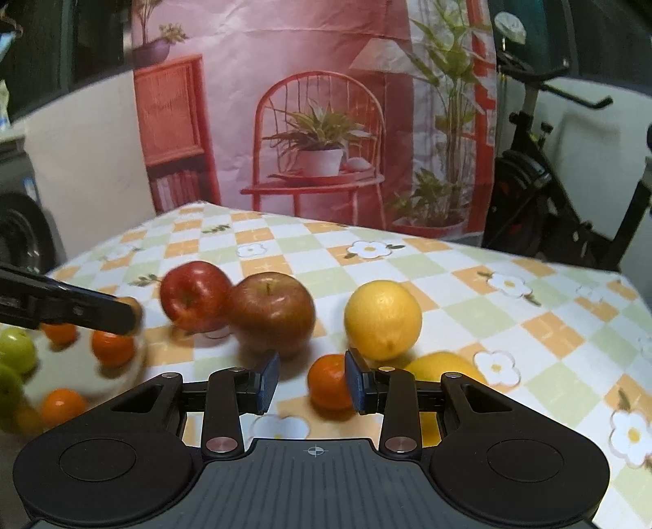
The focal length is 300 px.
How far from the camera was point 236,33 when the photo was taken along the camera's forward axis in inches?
24.24

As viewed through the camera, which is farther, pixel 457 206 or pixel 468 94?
pixel 457 206

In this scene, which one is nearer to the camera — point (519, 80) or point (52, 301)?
point (52, 301)

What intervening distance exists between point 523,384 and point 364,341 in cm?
12.8

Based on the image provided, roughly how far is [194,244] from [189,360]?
25.0 cm

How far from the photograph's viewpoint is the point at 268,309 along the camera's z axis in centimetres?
19.8

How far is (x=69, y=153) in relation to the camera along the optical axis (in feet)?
2.822

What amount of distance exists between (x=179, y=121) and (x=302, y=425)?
848 millimetres

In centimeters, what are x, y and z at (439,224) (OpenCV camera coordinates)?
(48.7, -23.1, 108.3)

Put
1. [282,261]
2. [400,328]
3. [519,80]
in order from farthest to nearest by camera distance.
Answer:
[519,80] > [282,261] > [400,328]

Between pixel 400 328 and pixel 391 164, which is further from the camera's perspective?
pixel 391 164

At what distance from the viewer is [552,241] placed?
893 mm

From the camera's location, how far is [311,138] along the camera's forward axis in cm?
83.3

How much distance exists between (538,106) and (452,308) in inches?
53.50

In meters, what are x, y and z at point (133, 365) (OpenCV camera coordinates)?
(-0.130, 0.058, 0.188)

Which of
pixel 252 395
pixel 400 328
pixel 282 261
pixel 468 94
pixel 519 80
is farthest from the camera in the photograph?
pixel 468 94

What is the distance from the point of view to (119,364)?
0.665ft

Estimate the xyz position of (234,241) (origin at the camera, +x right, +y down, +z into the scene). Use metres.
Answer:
(-0.114, -0.064, 0.432)

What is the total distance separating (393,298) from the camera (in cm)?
19.7

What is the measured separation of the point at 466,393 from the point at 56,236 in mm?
1511

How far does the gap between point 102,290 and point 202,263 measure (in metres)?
0.204

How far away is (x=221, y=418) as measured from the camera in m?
0.068

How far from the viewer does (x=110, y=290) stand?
0.331 metres
